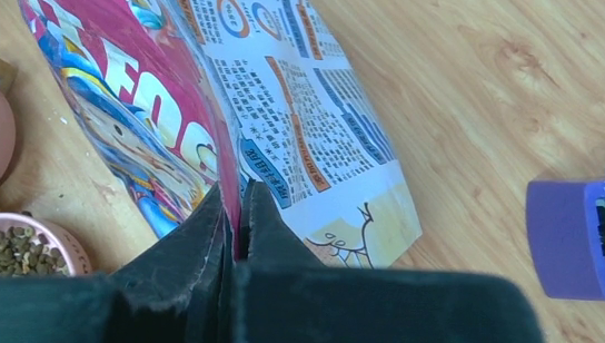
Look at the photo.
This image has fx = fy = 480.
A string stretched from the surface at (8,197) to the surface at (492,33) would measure 17.7 inches.
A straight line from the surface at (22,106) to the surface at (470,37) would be 16.0 inches long.
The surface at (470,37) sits 16.9 inches from the camera.
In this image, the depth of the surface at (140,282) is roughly 3.0 inches.
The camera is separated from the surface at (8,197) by 15.6 inches.
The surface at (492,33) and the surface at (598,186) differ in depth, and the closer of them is the surface at (598,186).
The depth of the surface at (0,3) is 16.3 inches.
